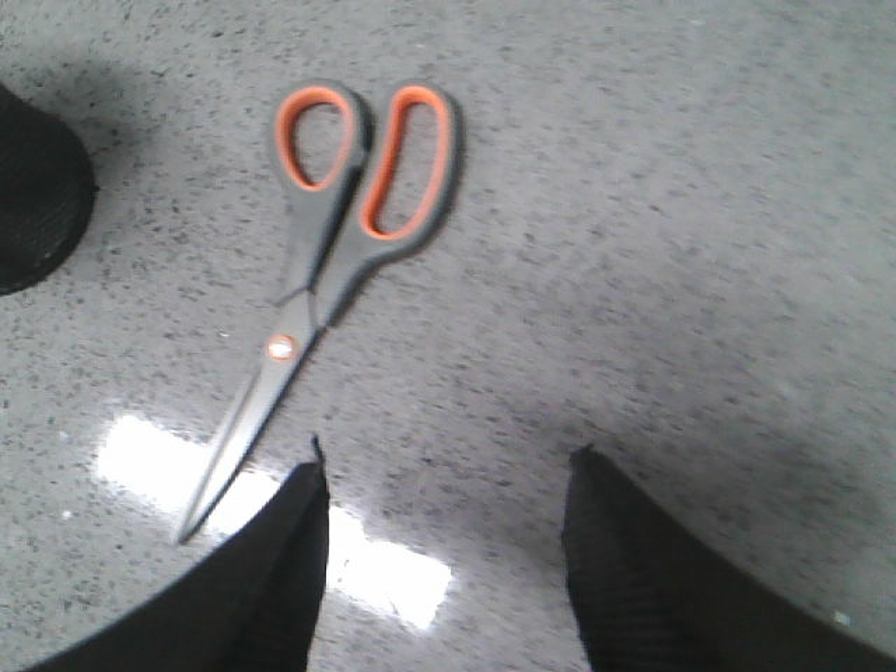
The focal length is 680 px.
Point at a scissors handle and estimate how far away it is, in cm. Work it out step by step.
Location: (361, 245)
Endpoints: (360, 199), (435, 229)
Size in pixels = √((435 − 360)² + (229 − 199)²) = 81 px
Actual size ≈ 3.1 cm
Distance from the camera = focal length × actual size ÷ size in pixels = 680 × 3.1 ÷ 81 = 26.0 cm
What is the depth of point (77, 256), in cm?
28.0
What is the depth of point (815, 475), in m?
0.25
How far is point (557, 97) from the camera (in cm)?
28.2
